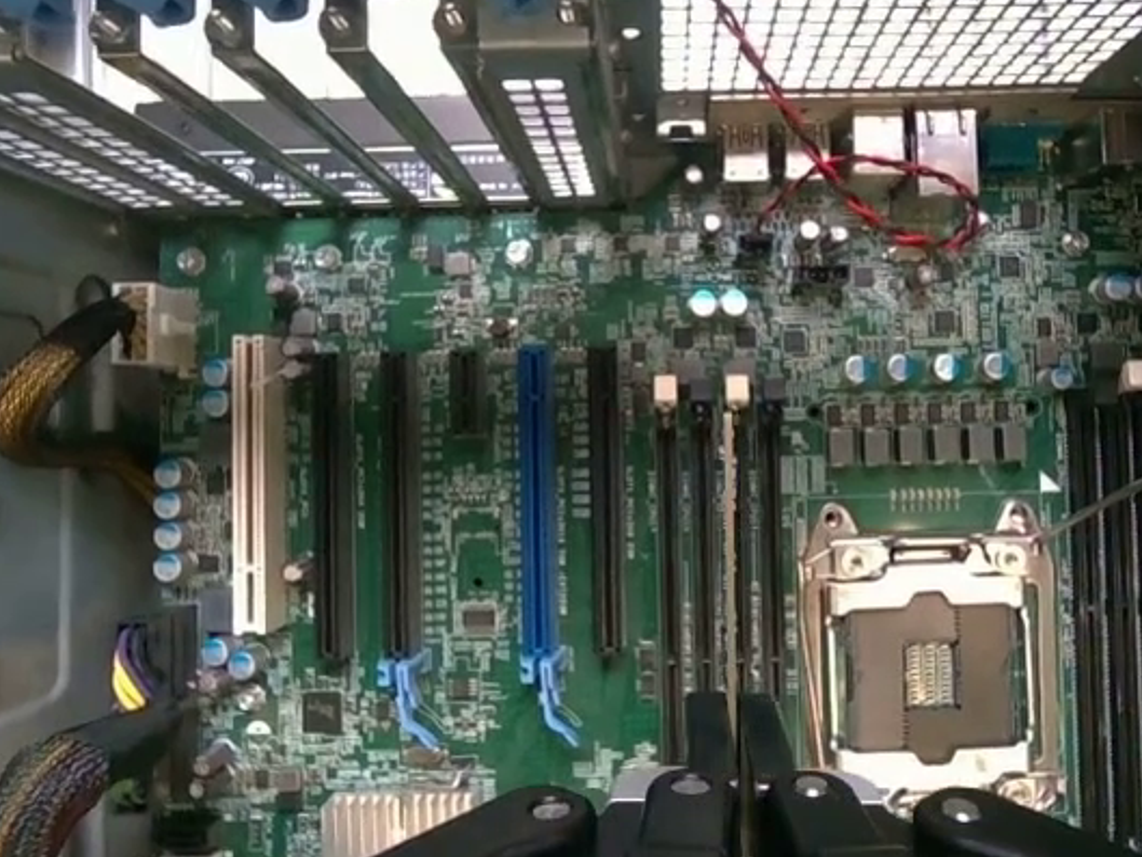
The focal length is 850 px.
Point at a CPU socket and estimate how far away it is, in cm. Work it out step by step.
Pixel: (925, 661)
Edge pixels: (804, 659), (1059, 653)
Apparent size = sqrt((1059 - 804)**2 + (659 - 653)**2) = 255 px
Physical size ~ 7.8 cm
Depth = focal length * physical size / apparent size = 850 * 7.8 / 255 = 26.0 cm
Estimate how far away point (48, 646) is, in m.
0.221
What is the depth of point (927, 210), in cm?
25.5
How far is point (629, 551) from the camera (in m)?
0.258
